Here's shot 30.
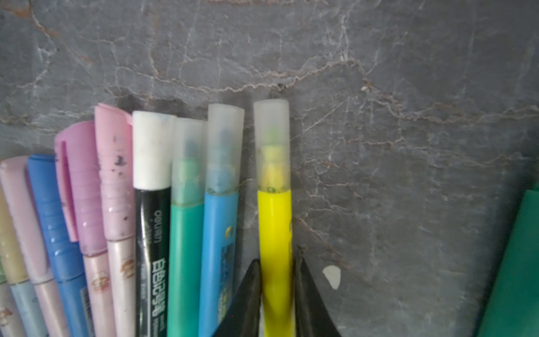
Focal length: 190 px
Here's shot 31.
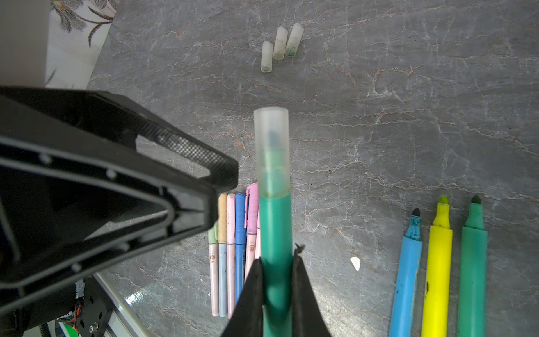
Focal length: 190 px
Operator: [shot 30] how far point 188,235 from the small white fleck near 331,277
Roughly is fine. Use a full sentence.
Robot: The distance of point 188,235 from the small white fleck near 331,277 is about 73 millimeters.
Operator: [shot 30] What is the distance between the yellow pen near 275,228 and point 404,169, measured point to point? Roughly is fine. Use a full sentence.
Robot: Measured point to point, the yellow pen near 275,228 and point 404,169 are 64 millimeters apart.
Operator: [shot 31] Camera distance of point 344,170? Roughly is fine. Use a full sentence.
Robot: The estimated depth of point 344,170 from the camera is 211 millimeters.
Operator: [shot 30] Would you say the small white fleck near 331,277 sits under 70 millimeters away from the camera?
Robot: nope
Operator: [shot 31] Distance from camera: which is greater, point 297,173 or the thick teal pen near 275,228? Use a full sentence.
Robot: In terms of distance to the camera, between point 297,173 and the thick teal pen near 275,228 the larger belongs to point 297,173.
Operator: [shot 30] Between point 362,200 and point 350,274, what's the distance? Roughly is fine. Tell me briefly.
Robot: From point 362,200 to point 350,274 it is 36 millimeters.
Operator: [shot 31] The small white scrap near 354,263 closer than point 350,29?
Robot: yep
